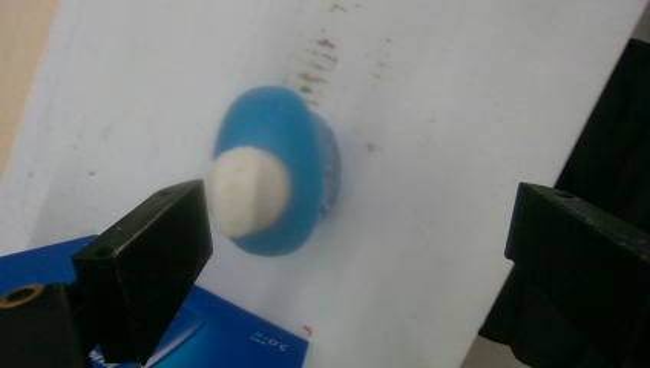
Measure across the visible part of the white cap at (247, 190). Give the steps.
Real size ≈ 3.2 cm
Endpoints: (233, 150), (262, 229)
Size in the image = sqrt((262 - 233)^2 + (229 - 150)^2) = 84 px
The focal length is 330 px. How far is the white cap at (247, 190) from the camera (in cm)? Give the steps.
Distance = focal length * real size / size in the image = 330 * 3.2 / 84 = 12.6 cm
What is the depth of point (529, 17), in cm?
28.3
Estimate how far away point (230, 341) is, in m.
0.278
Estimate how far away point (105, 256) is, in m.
0.061
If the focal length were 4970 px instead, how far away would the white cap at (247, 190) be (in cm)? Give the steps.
Distance = focal length * real size / size in the image = 4970 * 3.2 / 84 = 189.3 cm
